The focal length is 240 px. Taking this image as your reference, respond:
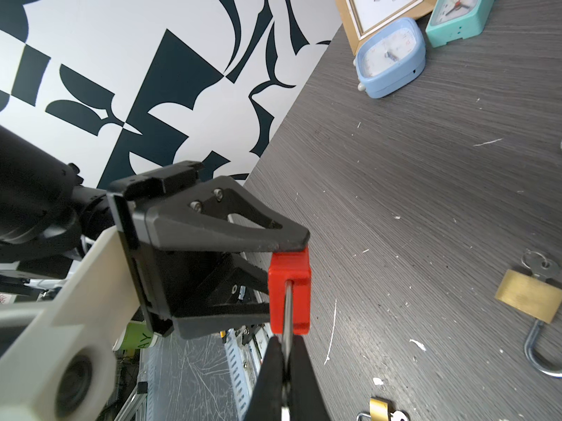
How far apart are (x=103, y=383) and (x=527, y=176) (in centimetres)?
33.9

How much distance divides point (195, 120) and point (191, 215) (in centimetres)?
54.7

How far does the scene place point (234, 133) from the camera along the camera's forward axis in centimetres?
64.8

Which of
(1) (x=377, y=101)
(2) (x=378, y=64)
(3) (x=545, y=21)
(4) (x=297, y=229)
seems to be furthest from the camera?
(1) (x=377, y=101)

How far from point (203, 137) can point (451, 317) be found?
61.0 cm

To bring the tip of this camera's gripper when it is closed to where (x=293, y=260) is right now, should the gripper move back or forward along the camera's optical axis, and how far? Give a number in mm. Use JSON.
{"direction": "forward", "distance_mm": 24}

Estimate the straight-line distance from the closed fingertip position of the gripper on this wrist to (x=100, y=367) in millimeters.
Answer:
74

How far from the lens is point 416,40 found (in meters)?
0.32

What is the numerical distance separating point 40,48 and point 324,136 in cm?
53.9

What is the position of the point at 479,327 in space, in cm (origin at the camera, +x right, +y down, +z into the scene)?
(18.0, 9.9, 20.8)

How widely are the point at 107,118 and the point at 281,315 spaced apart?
61.0 cm

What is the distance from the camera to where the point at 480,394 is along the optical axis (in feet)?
0.64

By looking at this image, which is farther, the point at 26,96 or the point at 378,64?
the point at 26,96

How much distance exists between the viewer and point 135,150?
581 mm

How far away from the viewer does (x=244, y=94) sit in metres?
0.61

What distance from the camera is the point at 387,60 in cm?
34.7

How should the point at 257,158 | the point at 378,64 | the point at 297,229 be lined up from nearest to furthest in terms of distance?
the point at 297,229, the point at 378,64, the point at 257,158

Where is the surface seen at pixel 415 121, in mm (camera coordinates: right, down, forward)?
(185, -114, 322)

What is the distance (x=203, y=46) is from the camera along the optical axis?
53.0 centimetres

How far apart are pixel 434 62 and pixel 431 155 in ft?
0.46

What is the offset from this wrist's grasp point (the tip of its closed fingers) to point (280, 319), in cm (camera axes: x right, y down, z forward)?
(-0.2, 0.0, 2.5)

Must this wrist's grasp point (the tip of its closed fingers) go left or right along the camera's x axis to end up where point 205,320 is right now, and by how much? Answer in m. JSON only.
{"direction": "left", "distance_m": 0.045}

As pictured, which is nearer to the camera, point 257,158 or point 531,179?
point 531,179

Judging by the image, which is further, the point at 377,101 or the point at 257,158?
the point at 257,158

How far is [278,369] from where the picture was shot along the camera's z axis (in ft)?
0.24

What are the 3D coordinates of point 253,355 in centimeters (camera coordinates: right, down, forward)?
(-4.8, 23.4, 40.6)

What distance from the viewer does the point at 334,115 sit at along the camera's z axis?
1.498ft
